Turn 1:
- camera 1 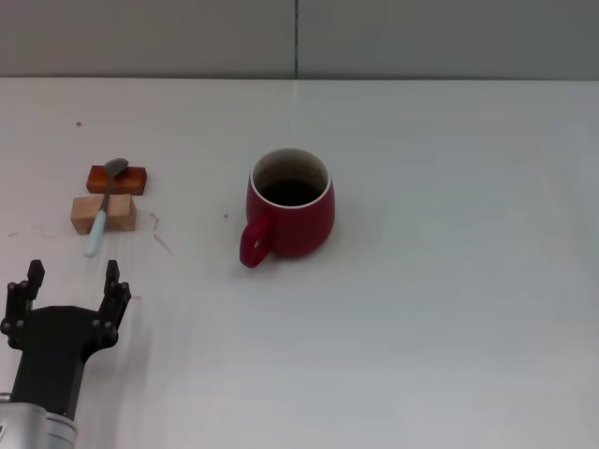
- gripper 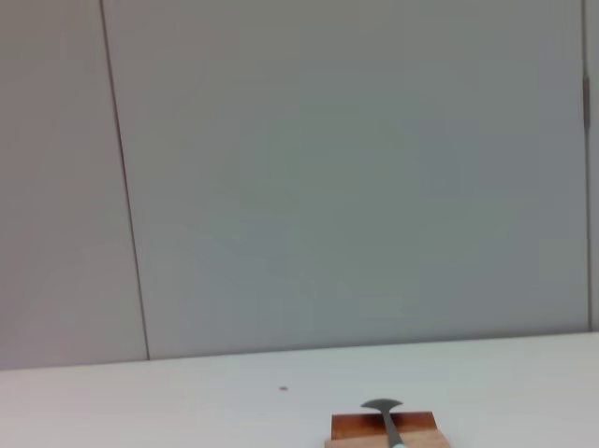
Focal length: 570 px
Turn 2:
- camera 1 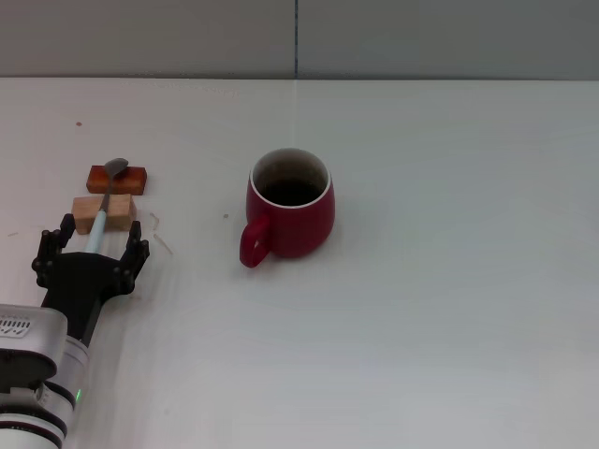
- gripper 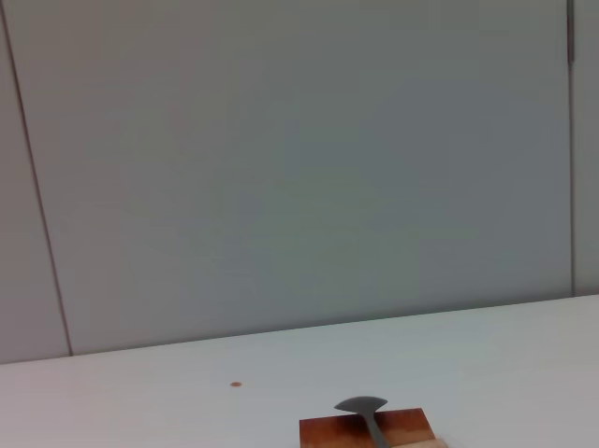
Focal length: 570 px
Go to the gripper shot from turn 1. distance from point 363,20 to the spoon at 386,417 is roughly 31.6 cm
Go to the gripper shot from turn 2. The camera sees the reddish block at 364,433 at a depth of 26.4 cm.
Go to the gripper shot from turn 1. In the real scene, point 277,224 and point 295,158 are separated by 6.1 cm, point to point.
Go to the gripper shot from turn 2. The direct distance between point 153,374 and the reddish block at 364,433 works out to 18.8 cm.
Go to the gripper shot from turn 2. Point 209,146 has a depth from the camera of 42.0 cm.
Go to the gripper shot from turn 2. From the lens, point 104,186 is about 42.3 cm away.
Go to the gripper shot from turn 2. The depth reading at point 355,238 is 44.2 cm.
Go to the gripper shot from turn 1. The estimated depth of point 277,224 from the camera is 50.9 cm.
